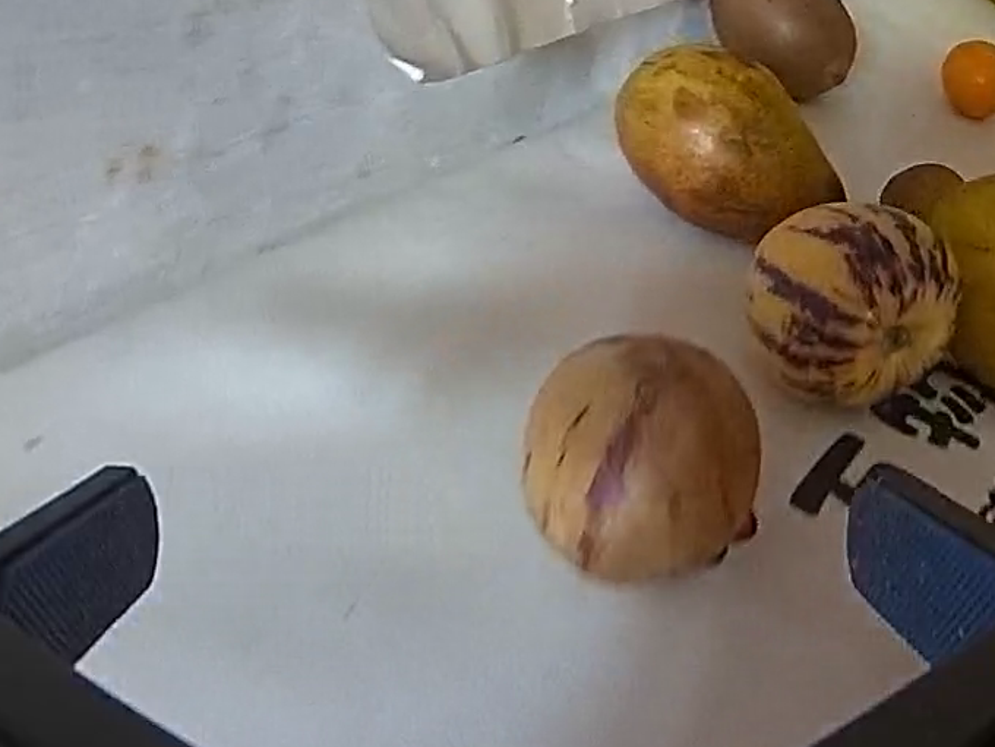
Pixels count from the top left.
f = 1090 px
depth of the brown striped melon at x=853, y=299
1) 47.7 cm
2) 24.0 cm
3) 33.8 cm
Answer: 2
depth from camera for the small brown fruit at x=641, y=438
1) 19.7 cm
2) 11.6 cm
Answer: 1
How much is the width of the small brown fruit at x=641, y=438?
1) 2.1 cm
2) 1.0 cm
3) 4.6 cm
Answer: 3
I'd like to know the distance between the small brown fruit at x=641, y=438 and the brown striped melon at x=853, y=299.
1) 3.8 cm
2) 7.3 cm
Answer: 2
